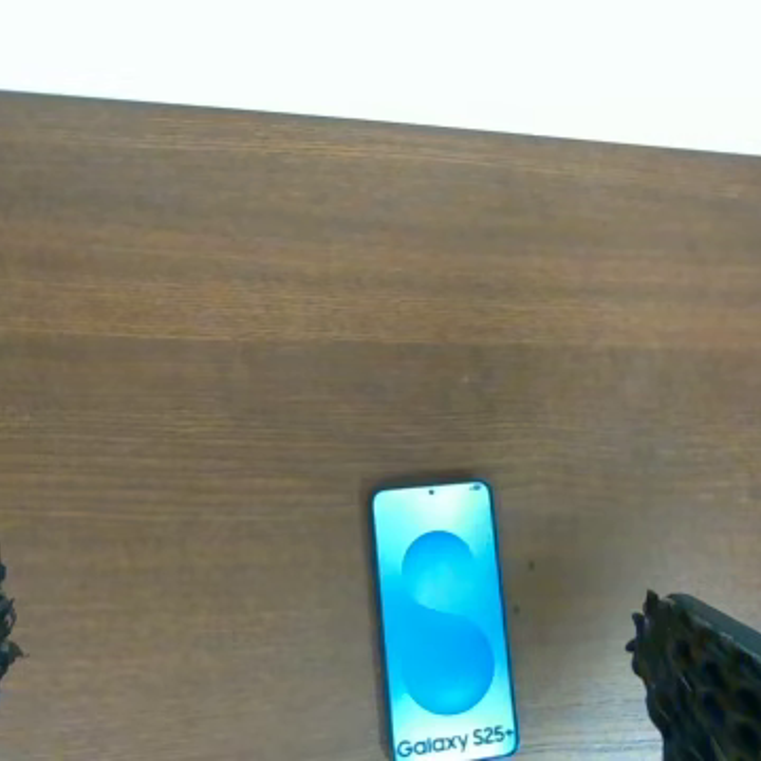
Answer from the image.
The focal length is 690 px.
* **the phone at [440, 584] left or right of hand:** right
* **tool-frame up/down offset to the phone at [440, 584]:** down: 20.9 cm
